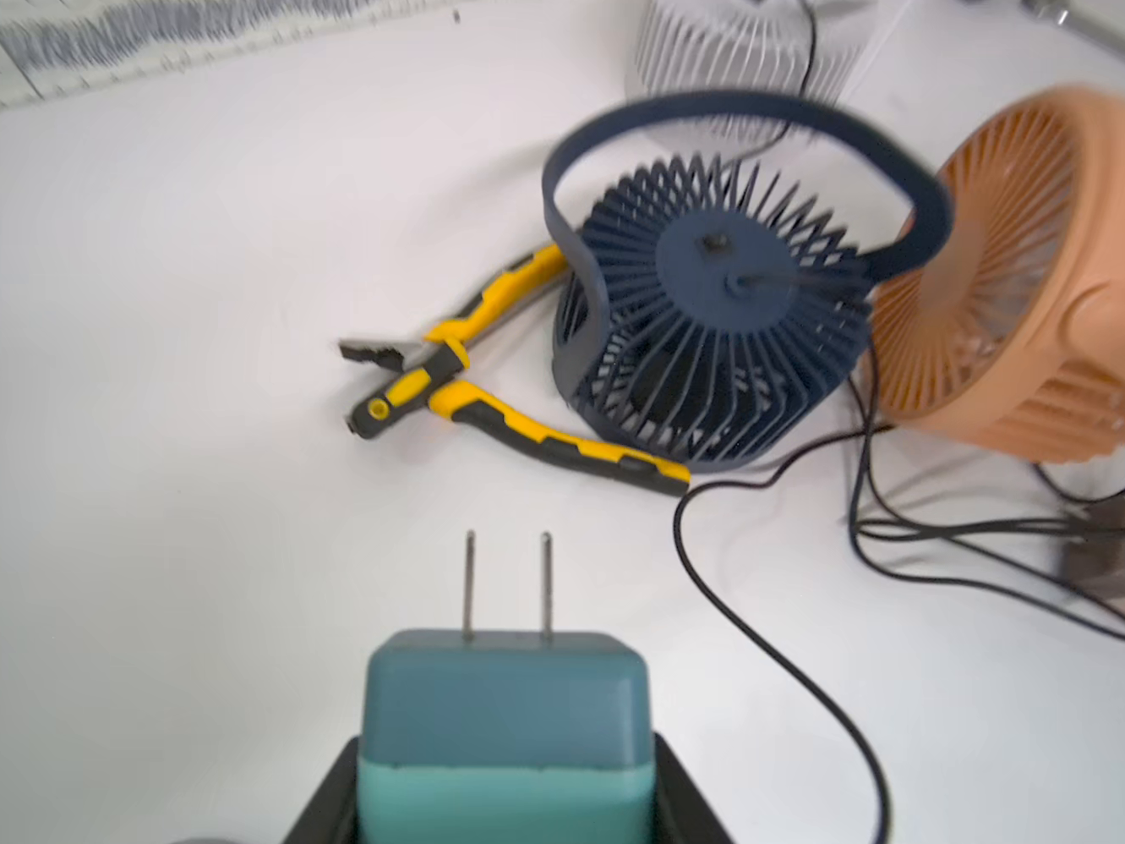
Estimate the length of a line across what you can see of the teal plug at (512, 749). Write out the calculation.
True span ≈ 3.8 cm
Edges: (360, 749), (652, 749)
Apparent span = 652 - 360 = 292 px
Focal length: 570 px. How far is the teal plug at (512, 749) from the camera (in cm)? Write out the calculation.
Depth = focal length × true span / apparent span = 570 × 3.8 / 292 = 7.4 cm
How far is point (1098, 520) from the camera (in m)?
0.257
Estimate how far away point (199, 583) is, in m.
0.247
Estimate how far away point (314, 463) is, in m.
0.269
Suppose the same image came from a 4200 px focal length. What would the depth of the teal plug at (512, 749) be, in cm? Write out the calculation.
Depth = focal length × true span / apparent span = 4200 × 3.8 / 292 = 54.7 cm
